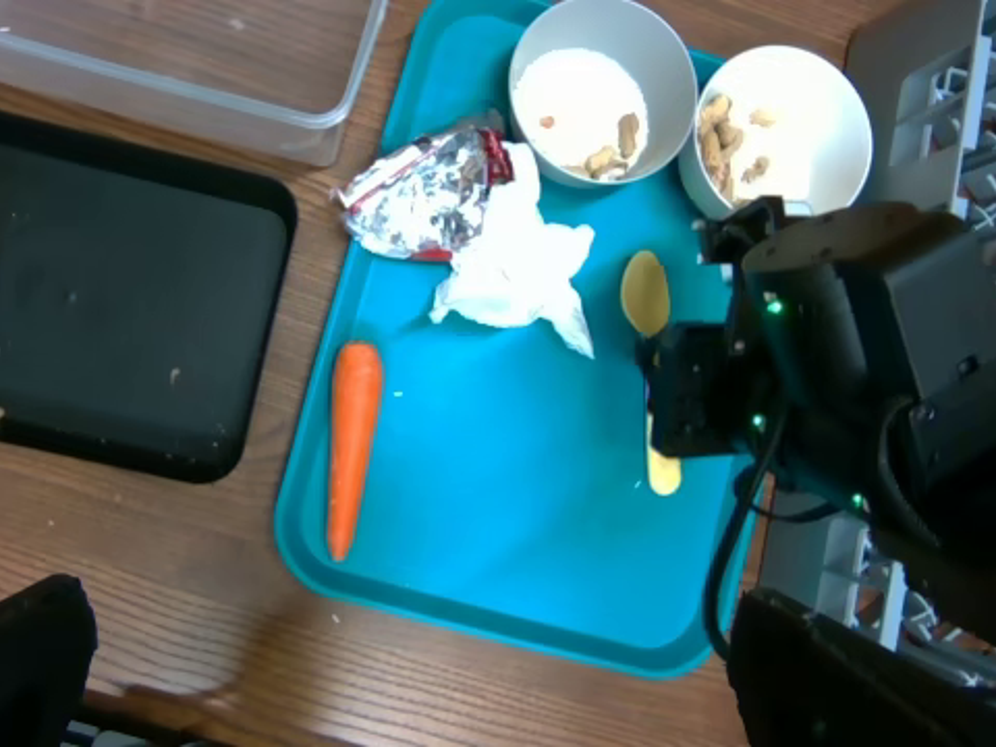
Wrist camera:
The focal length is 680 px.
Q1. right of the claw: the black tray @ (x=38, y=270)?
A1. no

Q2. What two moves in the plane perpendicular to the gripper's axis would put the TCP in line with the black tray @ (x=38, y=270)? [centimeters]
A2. You'd move 23.5cm left and 5.4cm down.

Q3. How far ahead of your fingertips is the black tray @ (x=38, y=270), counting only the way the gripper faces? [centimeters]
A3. Still 33.4cm.

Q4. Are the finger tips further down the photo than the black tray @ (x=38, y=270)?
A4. Yes.

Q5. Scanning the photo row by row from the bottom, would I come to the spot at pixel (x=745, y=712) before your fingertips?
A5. Yes.

